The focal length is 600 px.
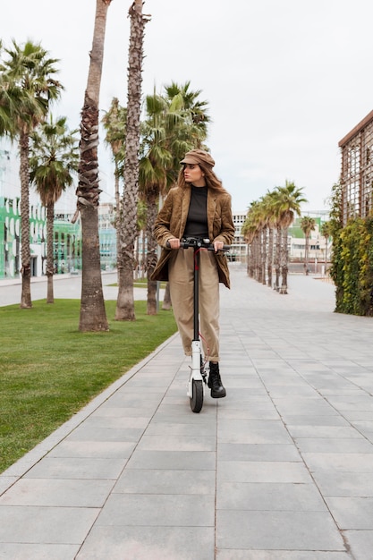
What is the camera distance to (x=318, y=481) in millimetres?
3211

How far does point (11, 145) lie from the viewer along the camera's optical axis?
21047 mm

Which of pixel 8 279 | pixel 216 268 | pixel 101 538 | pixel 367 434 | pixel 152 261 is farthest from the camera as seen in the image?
pixel 8 279

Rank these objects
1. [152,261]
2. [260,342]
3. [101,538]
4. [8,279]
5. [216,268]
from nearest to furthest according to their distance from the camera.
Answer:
1. [101,538]
2. [216,268]
3. [260,342]
4. [152,261]
5. [8,279]

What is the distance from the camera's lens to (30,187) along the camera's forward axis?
28.8m

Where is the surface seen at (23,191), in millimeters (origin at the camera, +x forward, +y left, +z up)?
(23219, 6316, 3418)

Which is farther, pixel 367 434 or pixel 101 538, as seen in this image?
pixel 367 434

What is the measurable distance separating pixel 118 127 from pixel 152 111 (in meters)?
1.43

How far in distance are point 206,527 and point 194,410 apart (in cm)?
225

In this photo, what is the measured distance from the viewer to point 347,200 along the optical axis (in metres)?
24.2

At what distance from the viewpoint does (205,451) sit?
3775mm

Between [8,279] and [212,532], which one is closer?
[212,532]

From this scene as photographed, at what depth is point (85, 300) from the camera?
42.4 feet

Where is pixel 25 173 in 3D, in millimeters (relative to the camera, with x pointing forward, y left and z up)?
(23219, 6246, 4112)

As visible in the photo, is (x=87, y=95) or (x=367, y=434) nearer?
(x=367, y=434)

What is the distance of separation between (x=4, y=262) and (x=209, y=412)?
2382 inches

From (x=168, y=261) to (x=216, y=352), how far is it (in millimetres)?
881

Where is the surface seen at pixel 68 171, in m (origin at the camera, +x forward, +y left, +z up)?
(27.31, 5.39, 4.96)

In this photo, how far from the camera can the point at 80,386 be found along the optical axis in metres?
6.20

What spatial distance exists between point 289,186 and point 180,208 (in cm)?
4239

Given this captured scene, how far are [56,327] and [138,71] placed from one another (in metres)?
7.32

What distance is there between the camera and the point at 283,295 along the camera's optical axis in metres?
43.3

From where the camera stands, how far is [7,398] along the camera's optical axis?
5.46 m
